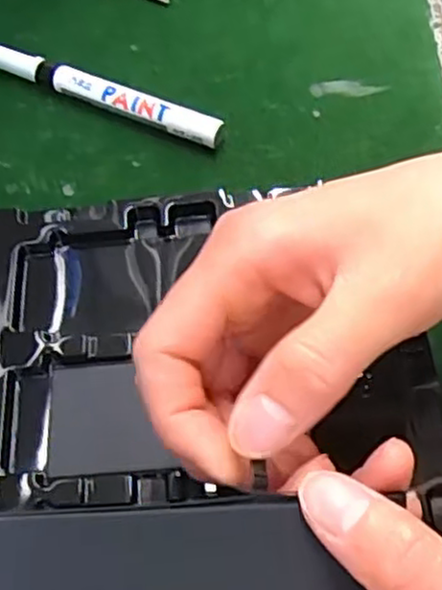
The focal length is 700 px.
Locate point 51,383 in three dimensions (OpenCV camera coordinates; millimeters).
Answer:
(-74, 38, 307)

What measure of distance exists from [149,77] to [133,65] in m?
0.01

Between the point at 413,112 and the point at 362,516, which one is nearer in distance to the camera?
the point at 362,516

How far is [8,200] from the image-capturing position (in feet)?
1.19

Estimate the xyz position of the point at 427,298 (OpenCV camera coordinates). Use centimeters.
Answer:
(5.6, 0.1, 19.4)

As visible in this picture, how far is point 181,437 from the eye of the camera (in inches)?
7.58

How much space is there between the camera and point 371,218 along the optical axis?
0.20 metres

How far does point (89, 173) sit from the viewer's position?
369 mm

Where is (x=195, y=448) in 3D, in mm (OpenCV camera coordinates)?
(-7, 41, 192)

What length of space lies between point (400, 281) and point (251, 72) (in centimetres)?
23.7

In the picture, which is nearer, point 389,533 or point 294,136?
point 389,533

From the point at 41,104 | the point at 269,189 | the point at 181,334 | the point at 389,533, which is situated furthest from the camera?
the point at 41,104

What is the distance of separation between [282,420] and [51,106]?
10.51 inches

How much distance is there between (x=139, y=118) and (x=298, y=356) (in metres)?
0.23

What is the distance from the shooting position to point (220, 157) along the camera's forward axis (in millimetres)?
366

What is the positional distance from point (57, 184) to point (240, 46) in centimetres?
13.7

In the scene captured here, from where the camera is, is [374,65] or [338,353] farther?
[374,65]

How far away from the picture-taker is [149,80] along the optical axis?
15.51 inches

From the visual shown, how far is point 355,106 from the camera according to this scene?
38.1 cm

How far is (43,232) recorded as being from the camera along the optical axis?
33.4 cm

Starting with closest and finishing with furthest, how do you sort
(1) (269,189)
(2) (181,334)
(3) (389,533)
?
1. (3) (389,533)
2. (2) (181,334)
3. (1) (269,189)

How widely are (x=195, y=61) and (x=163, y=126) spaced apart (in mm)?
56

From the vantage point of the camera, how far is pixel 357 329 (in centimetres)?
18.7
